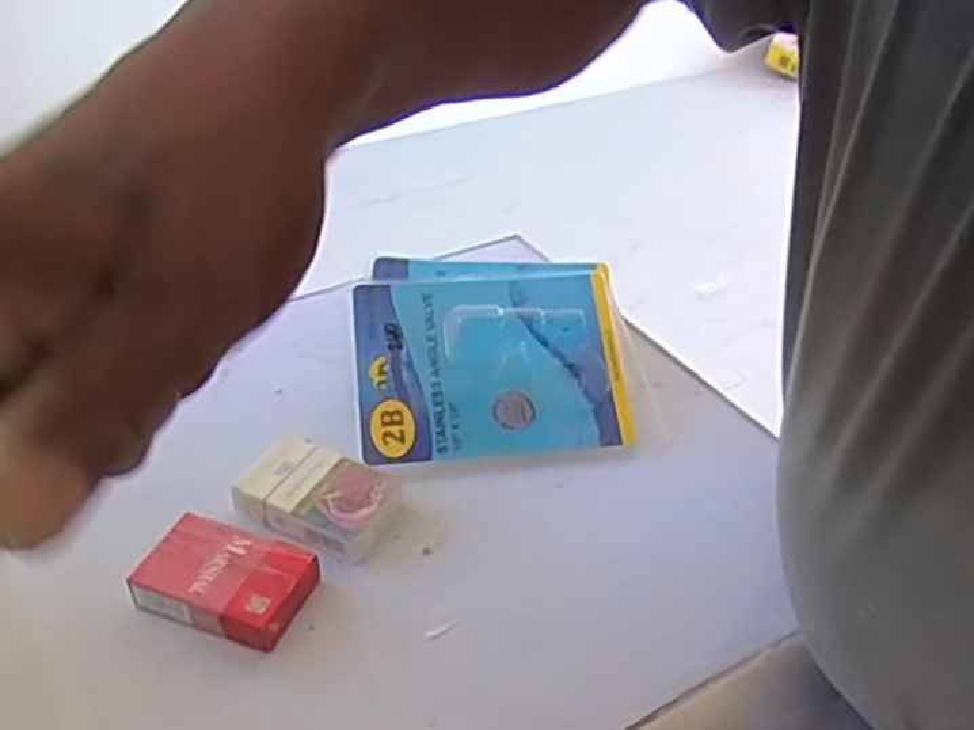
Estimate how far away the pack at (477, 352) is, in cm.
63.0
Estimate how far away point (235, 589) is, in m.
0.498
